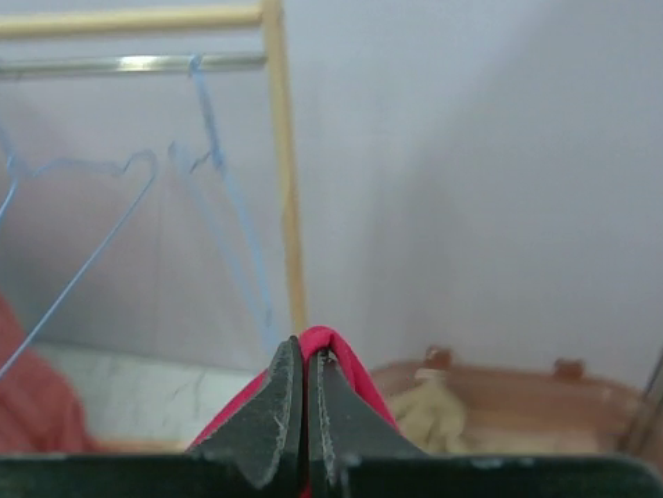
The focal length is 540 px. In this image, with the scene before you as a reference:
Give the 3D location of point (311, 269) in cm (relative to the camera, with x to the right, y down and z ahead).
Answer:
(-2.8, 3.0, 75.7)

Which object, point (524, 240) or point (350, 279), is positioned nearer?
point (524, 240)

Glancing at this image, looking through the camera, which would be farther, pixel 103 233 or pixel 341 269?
pixel 103 233

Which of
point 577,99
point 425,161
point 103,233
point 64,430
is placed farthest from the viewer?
point 103,233

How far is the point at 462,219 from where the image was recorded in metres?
0.663

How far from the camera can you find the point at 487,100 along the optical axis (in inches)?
22.93

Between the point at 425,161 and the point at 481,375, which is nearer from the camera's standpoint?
the point at 425,161

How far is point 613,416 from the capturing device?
0.741m

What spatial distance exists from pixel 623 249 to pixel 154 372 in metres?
0.737

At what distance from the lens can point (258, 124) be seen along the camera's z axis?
0.658 m

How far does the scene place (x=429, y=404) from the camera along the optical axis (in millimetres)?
735

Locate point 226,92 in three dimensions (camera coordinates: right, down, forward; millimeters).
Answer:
(-123, -184, 645)

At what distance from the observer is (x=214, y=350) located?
35.31 inches

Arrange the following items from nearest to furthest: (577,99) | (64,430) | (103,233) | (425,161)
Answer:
(577,99), (425,161), (64,430), (103,233)

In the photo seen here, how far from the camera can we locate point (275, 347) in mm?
858

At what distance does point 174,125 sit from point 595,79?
0.477 meters

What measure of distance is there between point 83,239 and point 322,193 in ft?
1.311

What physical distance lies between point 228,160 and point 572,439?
2.014 feet

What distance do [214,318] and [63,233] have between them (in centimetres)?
26.8

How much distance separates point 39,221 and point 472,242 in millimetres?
646

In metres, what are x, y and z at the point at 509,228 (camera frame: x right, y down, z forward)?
(0.212, -0.024, 0.654)

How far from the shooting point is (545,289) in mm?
688

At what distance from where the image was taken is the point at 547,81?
0.558 meters
